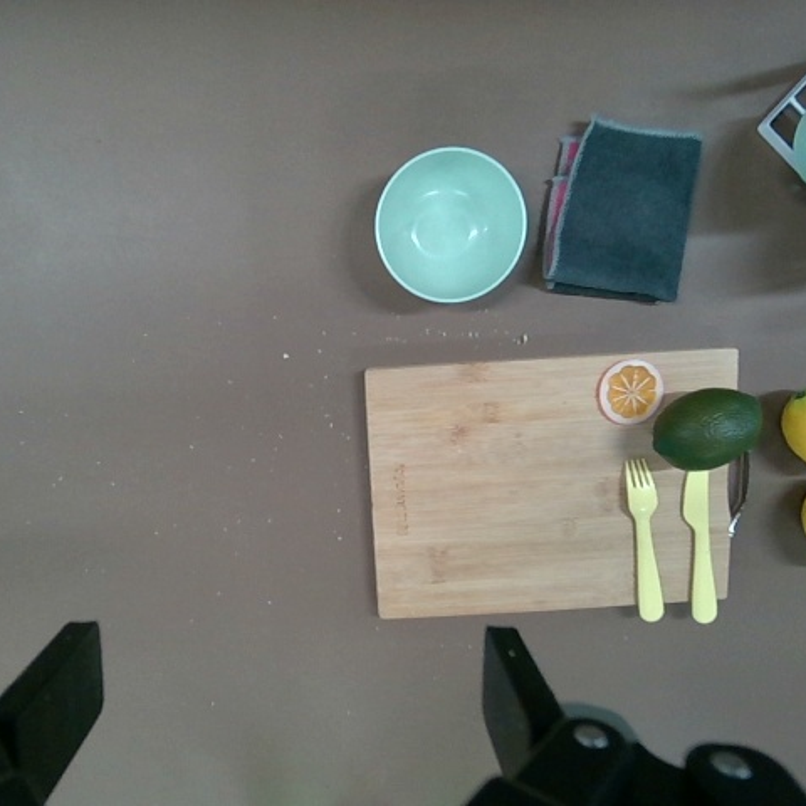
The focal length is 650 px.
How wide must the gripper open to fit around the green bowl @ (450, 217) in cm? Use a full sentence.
The width across the green bowl @ (450, 217) works out to 12.0 cm.
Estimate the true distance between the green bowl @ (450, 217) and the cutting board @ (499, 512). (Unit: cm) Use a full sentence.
Between the green bowl @ (450, 217) and the cutting board @ (499, 512), the distance is 26.6 cm.
